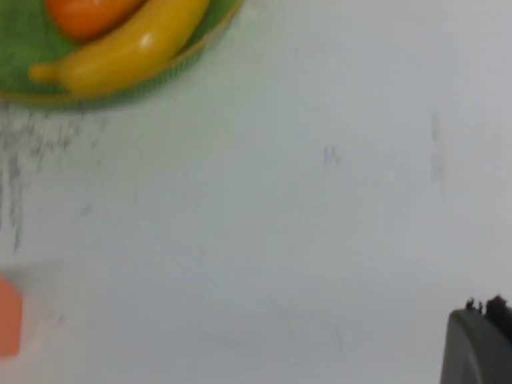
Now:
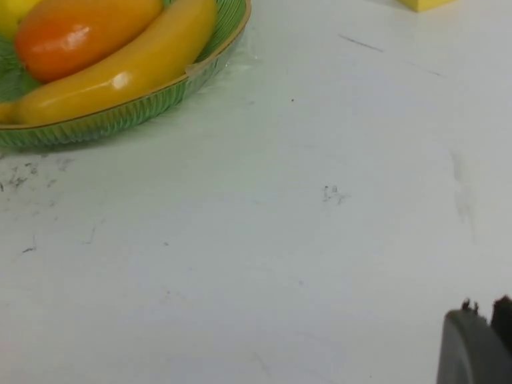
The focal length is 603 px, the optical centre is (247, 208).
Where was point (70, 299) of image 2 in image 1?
[126, 257]
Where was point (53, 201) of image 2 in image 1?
[99, 163]
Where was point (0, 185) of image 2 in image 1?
[50, 146]
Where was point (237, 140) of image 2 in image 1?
[255, 99]
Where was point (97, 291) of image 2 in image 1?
[147, 249]
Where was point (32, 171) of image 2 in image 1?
[75, 131]
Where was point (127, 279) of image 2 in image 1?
[170, 239]
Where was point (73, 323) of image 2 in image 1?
[131, 277]
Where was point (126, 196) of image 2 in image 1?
[161, 158]
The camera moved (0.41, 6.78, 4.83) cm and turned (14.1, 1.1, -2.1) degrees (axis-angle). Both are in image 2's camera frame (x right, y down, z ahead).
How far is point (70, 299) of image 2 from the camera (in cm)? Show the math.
Same point in image 1: (126, 257)
Lens distortion: small
Without the rotation = (126, 257) rotated by (-14.1, -1.1, 2.1) degrees = (103, 408)
Shift in y = 408 - 299 = 109 px
Pixels from centre = 408 - 208 = 200 px
Depth = (focal length * move down - pixels from centre * move ahead) / shift = (603 * 6.78 - 200 * 4.83) / 109 = (4088.34 - 966) / 109 = 3122.34 / 109 = 28.6 cm
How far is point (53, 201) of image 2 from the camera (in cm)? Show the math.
Same point in image 1: (99, 163)
Lens distortion: small
Without the rotation = (99, 163) rotated by (-14.1, -1.1, 2.1) degrees = (84, 307)
Shift in y = 307 - 201 = 106 px
Pixels from centre = 307 - 208 = 99 px
Depth = (focal length * move down - pixels from centre * move ahead) / shift = (603 * 6.78 - 99 * 4.83) / 106 = (4088.34 - 478.17) / 106 = 3610.17 / 106 = 34.1 cm
